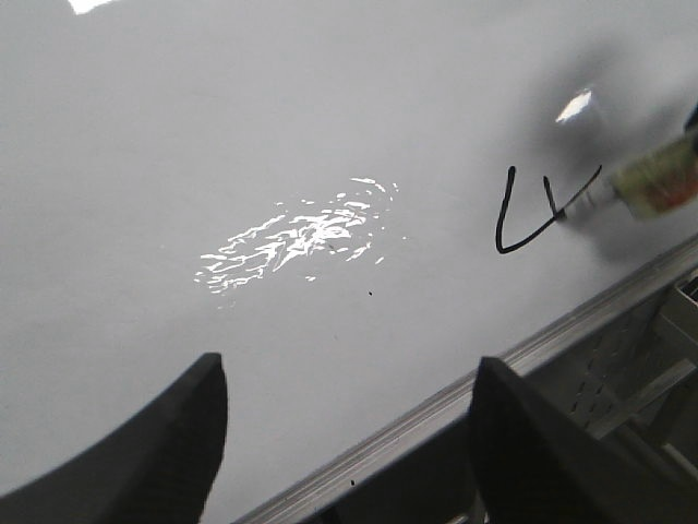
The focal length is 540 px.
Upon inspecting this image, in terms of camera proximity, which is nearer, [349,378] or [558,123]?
[349,378]

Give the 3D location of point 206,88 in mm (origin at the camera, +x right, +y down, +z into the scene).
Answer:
(-70, -74, 265)

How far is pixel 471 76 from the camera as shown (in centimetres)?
31.6

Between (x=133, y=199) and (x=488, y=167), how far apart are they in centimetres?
19.7

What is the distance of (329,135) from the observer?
11.28 inches

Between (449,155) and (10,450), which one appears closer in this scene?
(10,450)

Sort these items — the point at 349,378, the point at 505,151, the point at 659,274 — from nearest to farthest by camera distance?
the point at 349,378
the point at 505,151
the point at 659,274

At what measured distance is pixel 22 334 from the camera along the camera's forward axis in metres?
0.24

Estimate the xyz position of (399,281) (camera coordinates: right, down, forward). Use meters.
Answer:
(0.028, 0.023, 0.301)

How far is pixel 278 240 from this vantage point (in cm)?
27.8

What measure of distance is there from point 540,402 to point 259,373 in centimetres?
20.2

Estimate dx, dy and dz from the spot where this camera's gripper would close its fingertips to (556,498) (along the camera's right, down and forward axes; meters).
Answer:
(0.029, 0.002, -0.042)

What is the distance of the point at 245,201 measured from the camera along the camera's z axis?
0.27 metres

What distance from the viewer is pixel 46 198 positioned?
24.1cm

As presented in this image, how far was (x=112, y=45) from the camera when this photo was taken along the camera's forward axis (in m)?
0.25

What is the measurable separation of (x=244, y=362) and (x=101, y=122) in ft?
0.44

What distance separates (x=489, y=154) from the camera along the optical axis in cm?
32.1

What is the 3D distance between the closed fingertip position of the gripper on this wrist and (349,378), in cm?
17.9

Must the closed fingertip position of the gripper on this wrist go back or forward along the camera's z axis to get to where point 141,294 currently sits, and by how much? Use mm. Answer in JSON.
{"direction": "forward", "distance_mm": 137}

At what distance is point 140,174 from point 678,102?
34.9 centimetres

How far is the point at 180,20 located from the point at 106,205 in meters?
0.10

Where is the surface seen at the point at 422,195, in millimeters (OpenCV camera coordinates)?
(42, -25, 306)

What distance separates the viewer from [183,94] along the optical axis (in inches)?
10.30

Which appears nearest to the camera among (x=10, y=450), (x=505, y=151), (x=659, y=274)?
(x=10, y=450)

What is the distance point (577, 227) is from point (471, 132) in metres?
0.09

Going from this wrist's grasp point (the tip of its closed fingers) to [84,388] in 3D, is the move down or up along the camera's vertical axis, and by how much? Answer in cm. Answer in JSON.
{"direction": "down", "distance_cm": 3.4}

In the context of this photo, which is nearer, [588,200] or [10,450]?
[10,450]
